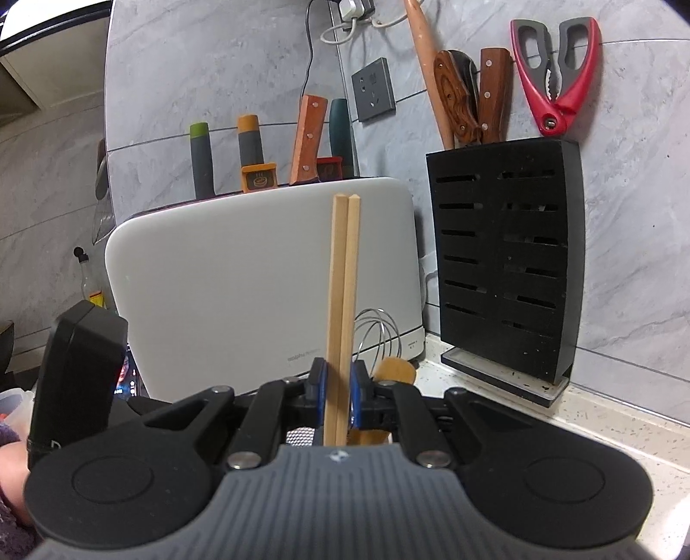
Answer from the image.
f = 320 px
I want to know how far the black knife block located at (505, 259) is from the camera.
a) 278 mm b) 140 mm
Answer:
a
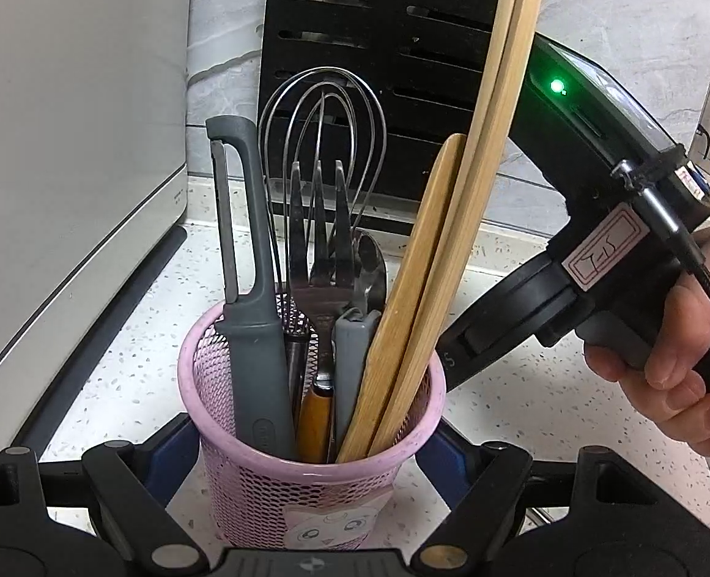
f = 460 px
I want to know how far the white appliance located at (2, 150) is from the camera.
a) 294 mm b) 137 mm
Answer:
b
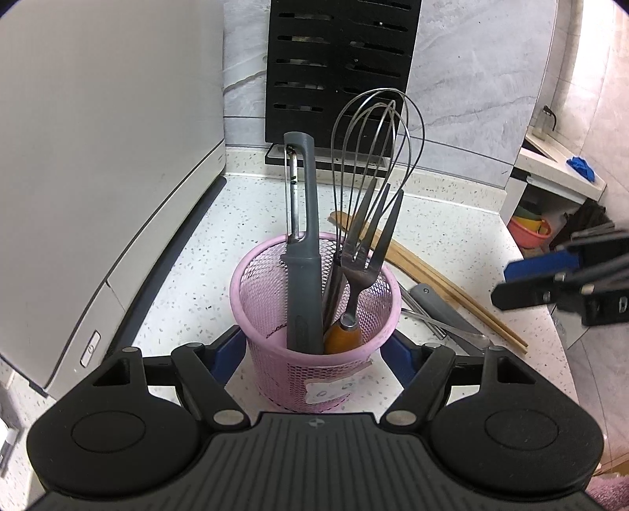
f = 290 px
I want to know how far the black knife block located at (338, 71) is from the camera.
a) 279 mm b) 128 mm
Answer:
a
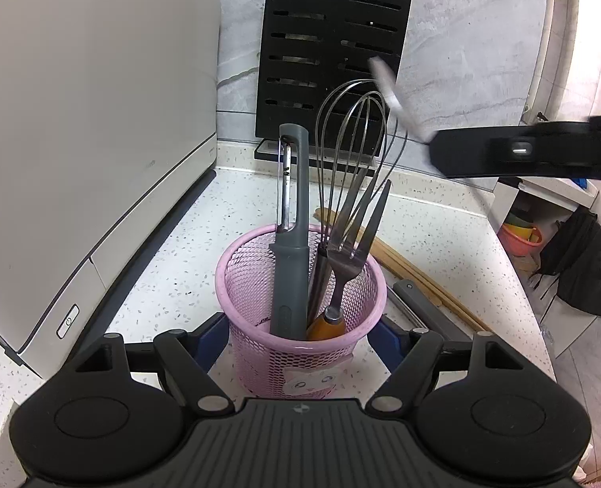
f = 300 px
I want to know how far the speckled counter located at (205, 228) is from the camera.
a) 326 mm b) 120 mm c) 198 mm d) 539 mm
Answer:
a
